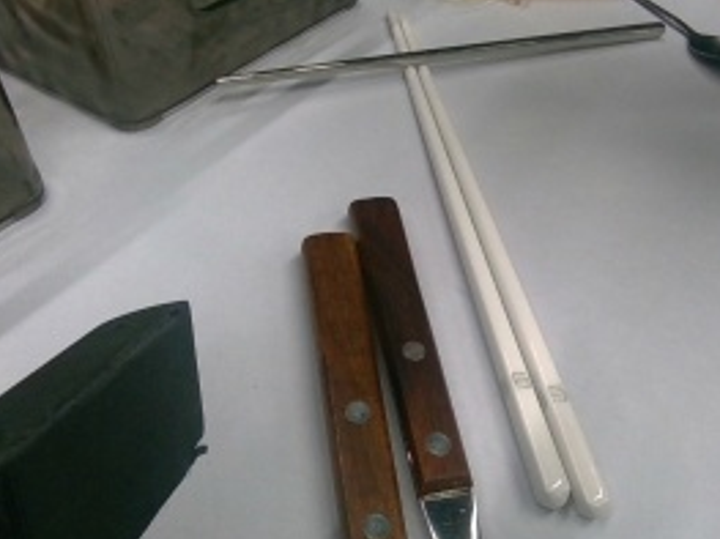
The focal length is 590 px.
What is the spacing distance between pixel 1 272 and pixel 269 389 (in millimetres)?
86

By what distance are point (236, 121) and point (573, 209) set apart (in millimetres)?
131

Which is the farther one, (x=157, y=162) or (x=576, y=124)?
(x=576, y=124)

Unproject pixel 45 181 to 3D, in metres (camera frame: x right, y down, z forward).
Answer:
(-0.101, -0.028, 0.205)

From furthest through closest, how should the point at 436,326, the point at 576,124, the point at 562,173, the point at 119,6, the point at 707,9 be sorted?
the point at 707,9
the point at 576,124
the point at 562,173
the point at 119,6
the point at 436,326

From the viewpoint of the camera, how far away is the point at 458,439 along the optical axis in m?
0.14

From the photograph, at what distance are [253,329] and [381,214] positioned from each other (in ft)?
0.17

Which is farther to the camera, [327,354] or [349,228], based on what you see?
[349,228]

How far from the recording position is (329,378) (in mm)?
148

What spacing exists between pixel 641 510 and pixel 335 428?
7.8 centimetres

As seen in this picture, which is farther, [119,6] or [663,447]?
[119,6]

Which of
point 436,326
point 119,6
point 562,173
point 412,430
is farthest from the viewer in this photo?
point 562,173

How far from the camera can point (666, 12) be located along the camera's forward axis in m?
0.33

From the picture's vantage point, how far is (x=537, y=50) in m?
0.29

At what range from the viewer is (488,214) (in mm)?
204

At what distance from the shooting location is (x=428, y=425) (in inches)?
5.56

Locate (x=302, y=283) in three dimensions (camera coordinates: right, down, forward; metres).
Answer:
(-0.017, 0.004, 0.182)

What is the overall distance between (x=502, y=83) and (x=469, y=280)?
0.12 meters

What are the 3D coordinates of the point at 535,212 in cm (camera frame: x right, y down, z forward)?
(6.3, -2.1, 20.9)

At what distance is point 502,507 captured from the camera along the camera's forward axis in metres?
0.14

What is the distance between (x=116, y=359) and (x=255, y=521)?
80mm

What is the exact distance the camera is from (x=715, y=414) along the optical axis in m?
0.16

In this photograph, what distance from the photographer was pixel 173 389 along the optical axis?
80 millimetres
